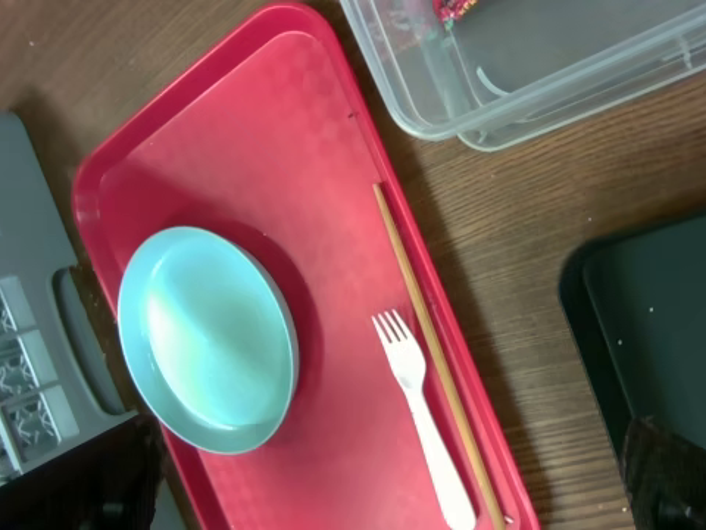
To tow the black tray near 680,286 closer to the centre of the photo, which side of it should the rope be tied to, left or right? left
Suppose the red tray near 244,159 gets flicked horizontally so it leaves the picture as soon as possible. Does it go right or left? left
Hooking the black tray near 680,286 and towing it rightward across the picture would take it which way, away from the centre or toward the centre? away from the centre
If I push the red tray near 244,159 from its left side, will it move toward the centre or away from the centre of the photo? toward the centre
